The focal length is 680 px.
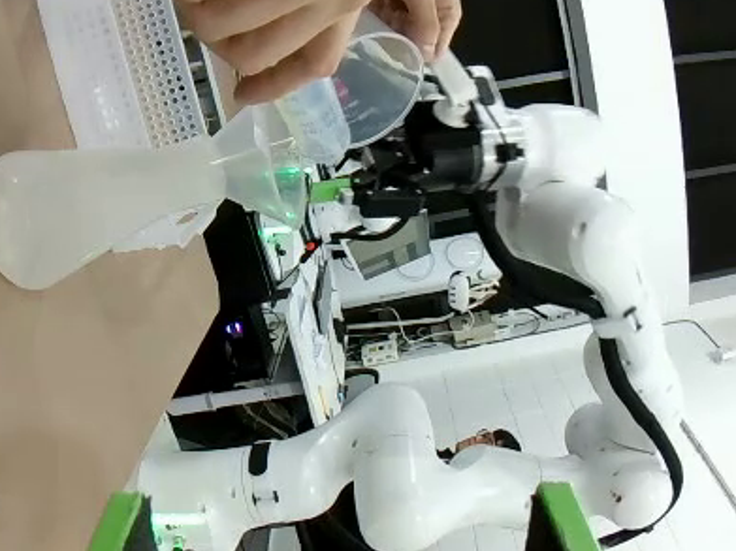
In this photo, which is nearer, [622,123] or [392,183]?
[392,183]

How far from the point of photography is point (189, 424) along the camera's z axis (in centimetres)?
250.9

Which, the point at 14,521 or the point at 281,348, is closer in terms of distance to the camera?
the point at 14,521

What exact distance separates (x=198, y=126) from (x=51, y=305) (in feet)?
1.153

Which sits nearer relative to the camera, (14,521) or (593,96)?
(14,521)

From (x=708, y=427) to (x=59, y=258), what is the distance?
3.945 m

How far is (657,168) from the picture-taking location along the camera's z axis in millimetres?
4418

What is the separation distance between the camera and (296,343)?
6.439 feet

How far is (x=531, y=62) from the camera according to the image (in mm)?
4400

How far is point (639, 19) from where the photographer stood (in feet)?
13.358

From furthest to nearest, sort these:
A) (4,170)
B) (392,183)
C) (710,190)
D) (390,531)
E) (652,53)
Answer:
1. (710,190)
2. (652,53)
3. (390,531)
4. (392,183)
5. (4,170)

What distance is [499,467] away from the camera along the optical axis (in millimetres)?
842

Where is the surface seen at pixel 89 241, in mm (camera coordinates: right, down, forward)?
(-192, -25, 445)

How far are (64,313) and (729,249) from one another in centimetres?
523.4

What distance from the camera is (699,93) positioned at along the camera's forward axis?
4321mm

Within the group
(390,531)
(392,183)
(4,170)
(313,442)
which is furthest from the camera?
(313,442)

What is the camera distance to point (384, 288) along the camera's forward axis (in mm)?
3730

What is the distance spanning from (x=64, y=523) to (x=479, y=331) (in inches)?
181.41

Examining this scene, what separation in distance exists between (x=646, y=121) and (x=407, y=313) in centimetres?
221.5

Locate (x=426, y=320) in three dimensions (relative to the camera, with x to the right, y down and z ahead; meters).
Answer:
(0.435, 0.334, 5.053)

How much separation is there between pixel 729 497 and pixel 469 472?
2.954 m

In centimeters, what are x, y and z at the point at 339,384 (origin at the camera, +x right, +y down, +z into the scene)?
(-10.8, 41.9, 259.4)

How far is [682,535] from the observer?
2.926 metres
